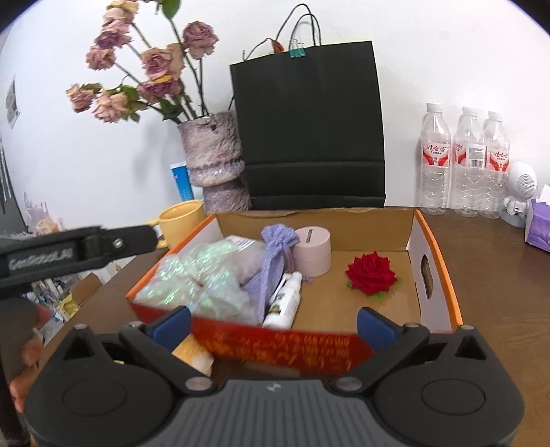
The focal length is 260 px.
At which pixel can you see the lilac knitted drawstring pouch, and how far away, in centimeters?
(275,265), 30.5 centimeters

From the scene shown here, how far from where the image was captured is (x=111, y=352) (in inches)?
2.82

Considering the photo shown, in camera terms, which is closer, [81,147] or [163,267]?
[163,267]

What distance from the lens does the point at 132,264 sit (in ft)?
1.55

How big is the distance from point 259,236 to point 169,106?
336mm

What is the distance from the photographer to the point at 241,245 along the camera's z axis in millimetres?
364

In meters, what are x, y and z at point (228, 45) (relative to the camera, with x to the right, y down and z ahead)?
(-0.106, -0.457, 0.434)

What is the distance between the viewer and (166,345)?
9.5 centimetres

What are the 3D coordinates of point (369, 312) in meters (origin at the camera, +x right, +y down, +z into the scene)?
(0.047, 0.032, 0.119)

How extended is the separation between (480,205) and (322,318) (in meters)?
0.43

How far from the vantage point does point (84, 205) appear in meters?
0.94

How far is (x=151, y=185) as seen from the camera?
732 mm

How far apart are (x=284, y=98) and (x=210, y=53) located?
16.1 centimetres

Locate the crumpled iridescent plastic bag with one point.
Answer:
[193,279]

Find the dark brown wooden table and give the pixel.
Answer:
[498, 275]

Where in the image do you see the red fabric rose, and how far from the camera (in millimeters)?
(371, 273), 288 millimeters

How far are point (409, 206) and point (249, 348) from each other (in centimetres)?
47.1

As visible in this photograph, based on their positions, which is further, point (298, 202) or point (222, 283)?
point (298, 202)

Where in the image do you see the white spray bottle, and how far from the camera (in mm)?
(283, 303), 270 mm

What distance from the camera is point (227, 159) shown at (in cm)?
49.0

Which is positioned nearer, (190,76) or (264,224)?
(264,224)

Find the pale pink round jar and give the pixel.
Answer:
(313, 251)

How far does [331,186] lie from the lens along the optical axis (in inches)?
16.56
